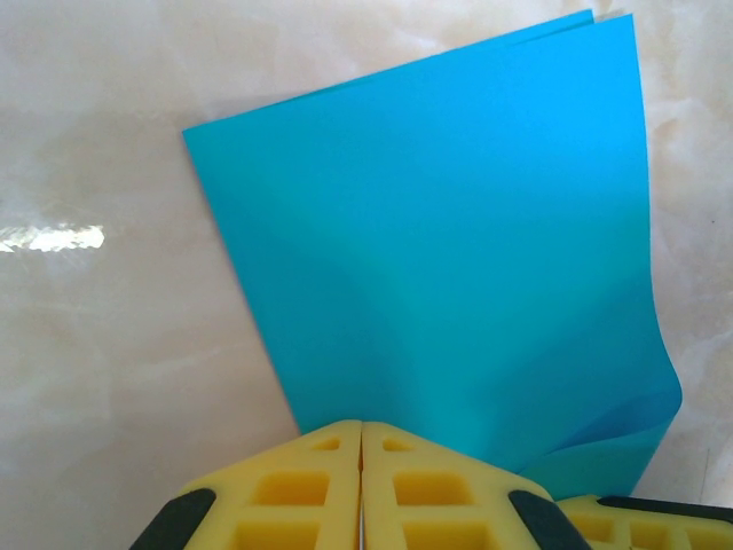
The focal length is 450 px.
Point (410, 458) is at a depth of 7.3 centimetres.
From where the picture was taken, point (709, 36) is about 11.1 centimetres away.
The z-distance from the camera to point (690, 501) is 14.2 centimetres.
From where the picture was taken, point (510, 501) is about 6.1 centimetres away.
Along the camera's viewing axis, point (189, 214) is 7.6 centimetres out.
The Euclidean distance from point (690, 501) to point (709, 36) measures 13.6 centimetres.
